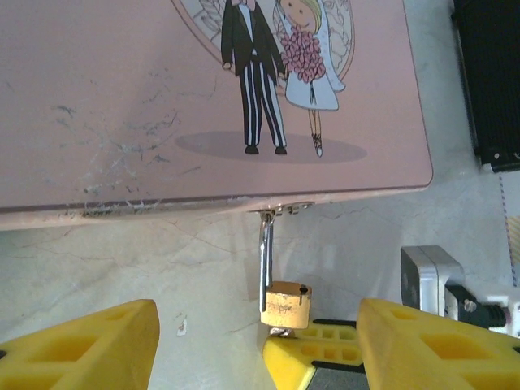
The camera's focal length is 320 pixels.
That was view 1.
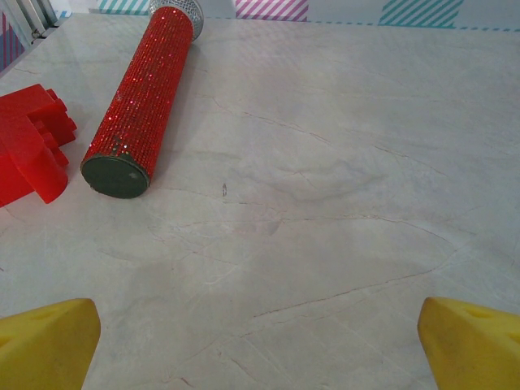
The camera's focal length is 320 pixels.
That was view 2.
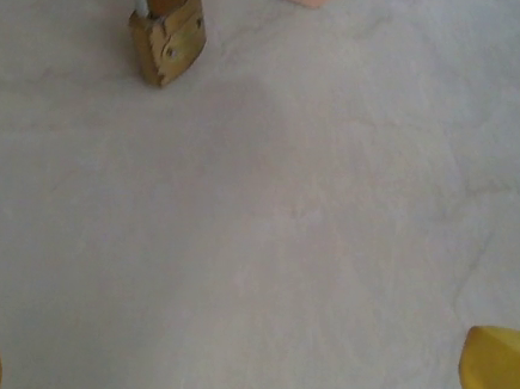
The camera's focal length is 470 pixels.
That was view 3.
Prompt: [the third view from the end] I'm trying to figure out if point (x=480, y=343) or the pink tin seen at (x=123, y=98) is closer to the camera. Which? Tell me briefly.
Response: It looks like point (x=480, y=343) is nearer.

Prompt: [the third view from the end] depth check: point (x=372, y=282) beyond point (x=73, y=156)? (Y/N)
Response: Y

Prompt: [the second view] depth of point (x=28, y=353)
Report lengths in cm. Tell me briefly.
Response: The camera is 6.6 cm from point (x=28, y=353).

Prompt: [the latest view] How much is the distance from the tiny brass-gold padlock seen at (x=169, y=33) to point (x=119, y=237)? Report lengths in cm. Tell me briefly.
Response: Approximately 6.7 cm.

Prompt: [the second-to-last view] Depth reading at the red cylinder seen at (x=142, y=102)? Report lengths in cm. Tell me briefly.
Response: 20.3 cm.

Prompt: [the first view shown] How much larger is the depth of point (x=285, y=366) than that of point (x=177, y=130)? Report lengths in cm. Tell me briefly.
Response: Roughly 8.3 cm farther from the camera.

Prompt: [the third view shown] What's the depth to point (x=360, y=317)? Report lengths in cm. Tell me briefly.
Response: 20.8 cm or so.

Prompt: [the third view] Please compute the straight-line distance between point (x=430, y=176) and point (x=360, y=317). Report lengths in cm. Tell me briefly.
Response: Close to 9.5 cm.

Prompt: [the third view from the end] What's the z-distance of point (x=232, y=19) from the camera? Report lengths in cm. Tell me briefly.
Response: 12.5 cm.

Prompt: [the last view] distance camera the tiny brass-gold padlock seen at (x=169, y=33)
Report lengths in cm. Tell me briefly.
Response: 14.5 cm.

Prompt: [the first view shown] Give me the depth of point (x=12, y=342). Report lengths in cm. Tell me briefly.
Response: It's 6.6 cm away.

